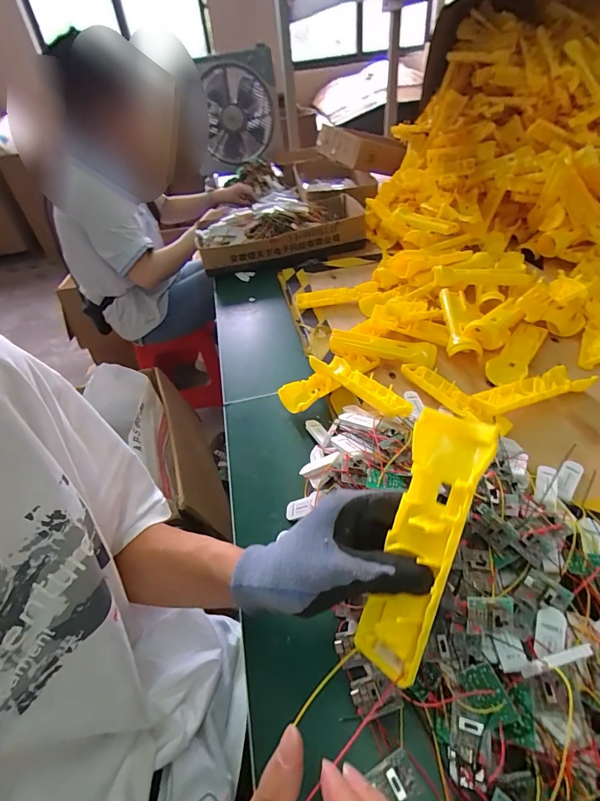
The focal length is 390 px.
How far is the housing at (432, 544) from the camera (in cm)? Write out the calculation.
Opposite edges: (464, 418), (390, 680)
Physical size ≈ 17.1 cm
Size in pixels = √((464 - 390)² + (680 - 418)²) = 272 px
Depth = focal length · physical size / size in pixels = 390 · 17.1 / 272 = 24.5 cm
